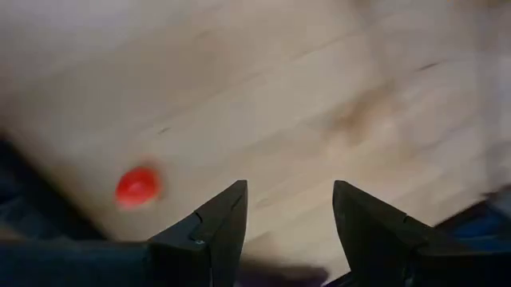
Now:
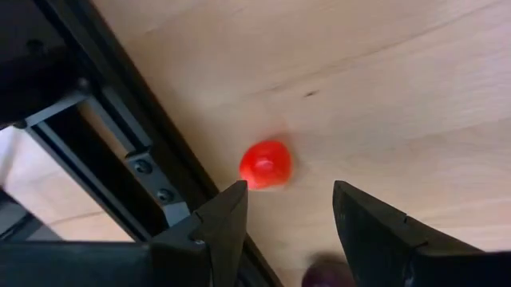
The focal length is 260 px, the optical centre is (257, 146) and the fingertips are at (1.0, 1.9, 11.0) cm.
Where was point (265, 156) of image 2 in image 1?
[137, 180]
